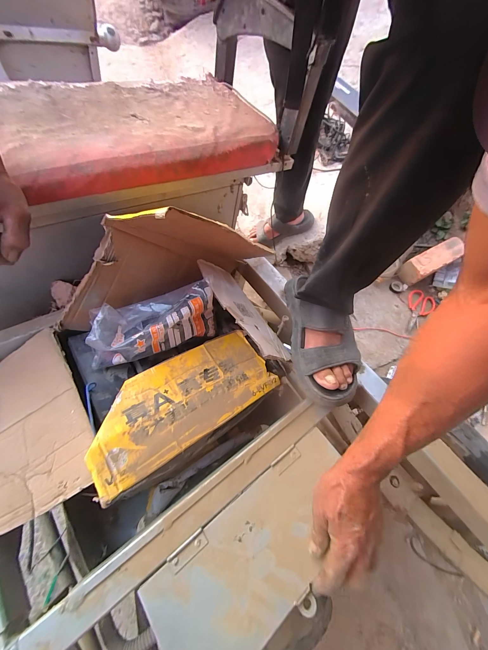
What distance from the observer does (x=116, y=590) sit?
28.8 cm

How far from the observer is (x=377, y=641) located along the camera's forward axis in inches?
28.03

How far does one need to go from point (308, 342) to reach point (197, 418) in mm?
236

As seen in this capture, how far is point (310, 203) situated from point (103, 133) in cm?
91.3

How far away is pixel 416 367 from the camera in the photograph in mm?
259

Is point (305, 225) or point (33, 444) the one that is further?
point (305, 225)

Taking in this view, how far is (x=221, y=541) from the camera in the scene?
0.327 meters

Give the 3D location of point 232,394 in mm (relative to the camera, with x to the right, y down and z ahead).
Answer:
(-20, 118, 429)

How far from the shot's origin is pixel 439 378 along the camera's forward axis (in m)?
0.237

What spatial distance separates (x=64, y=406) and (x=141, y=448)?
5.22 inches

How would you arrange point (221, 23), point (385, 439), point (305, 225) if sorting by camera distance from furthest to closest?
point (305, 225) > point (221, 23) > point (385, 439)

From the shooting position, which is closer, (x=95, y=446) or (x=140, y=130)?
(x=95, y=446)

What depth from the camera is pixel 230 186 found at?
567mm

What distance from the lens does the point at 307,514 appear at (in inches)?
13.94

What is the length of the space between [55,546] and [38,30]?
126.3cm

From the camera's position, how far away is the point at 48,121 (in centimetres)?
43.8

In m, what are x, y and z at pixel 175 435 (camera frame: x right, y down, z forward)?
(-0.100, 0.161, 0.372)

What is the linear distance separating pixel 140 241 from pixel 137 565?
1.475 ft

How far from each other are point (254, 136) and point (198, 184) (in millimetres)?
146

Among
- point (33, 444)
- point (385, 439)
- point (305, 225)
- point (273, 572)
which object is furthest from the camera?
point (305, 225)

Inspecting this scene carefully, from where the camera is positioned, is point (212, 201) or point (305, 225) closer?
point (212, 201)

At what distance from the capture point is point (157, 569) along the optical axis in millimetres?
302

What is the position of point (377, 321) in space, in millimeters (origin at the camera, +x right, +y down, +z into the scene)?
(555, -15, 1060)
